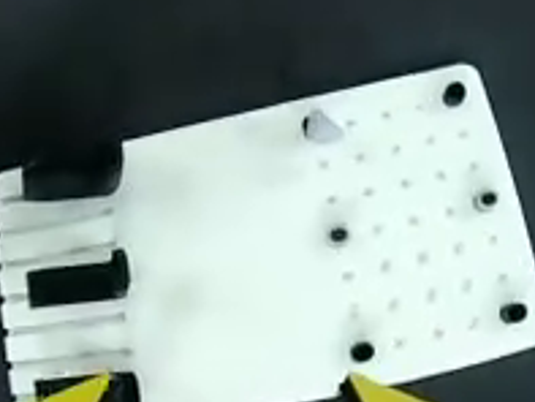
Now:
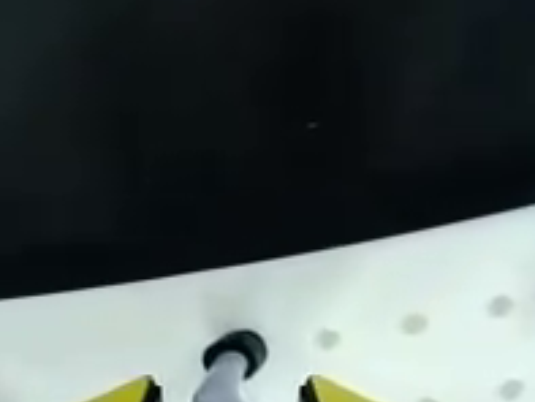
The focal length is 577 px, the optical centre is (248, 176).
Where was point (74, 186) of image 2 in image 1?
[230, 74]
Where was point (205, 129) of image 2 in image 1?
[294, 48]
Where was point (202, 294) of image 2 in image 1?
[298, 107]
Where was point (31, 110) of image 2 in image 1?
[204, 43]
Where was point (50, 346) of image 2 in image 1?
[219, 141]
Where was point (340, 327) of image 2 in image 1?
[358, 116]
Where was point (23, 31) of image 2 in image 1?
[196, 9]
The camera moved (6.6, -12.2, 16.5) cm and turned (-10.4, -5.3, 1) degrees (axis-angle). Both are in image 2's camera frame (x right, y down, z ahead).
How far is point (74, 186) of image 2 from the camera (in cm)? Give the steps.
In image 1: (230, 74)
Lens distortion: too large to triangulate
Depth ≈ 15.3 cm
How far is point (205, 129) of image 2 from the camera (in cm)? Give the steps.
In image 1: (294, 48)
Lens distortion: small
Corrected for the turn = (294, 48) rotated by (10.4, 5.3, -1) degrees = (349, -72)
Disparity in y = -72 − 129 = -201 px
Pixels from centre = -72 − 176 = -248 px
Depth = (focal length × move down − pixels from centre × move ahead) / disparity = (577 × (-12.2) − (-248) × 16.5) / (-201) = (-7039.4 − (-4092)) / (-201) = -2947.4 / (-201) = 14.7 cm
